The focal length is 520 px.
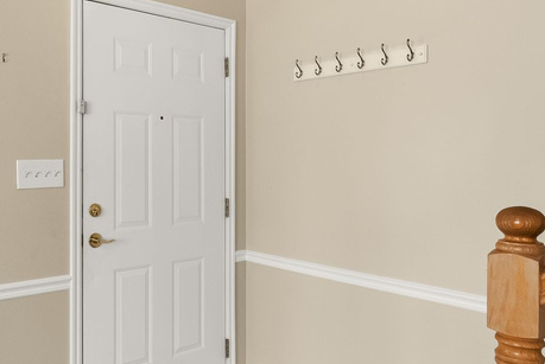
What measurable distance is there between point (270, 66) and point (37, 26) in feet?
4.45

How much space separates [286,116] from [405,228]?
89 cm

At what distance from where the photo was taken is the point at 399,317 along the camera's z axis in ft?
8.59

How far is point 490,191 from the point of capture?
2373mm

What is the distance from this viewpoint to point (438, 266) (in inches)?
98.5

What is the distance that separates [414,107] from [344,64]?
0.43m

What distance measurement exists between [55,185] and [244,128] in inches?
50.4

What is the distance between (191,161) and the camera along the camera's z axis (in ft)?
9.55

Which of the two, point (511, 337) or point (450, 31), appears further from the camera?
point (450, 31)

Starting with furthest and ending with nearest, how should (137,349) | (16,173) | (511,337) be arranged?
1. (137,349)
2. (16,173)
3. (511,337)

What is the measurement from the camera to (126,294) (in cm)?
261

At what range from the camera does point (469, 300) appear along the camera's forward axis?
242 centimetres

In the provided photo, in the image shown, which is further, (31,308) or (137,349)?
(137,349)

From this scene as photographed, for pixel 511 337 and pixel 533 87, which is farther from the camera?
pixel 533 87

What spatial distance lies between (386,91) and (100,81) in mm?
1374

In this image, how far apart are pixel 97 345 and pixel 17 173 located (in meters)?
0.95

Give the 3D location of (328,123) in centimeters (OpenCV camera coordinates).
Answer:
(25, -30, 285)

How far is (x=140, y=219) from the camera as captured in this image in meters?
2.67

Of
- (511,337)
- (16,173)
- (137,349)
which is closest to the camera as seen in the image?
(511,337)

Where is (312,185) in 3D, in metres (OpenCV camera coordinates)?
(0.18, 0.02, 2.92)

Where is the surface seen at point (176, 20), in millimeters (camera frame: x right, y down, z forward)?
(-541, -882, 2802)

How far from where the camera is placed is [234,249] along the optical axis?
3.14m

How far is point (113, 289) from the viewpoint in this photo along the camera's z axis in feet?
8.38
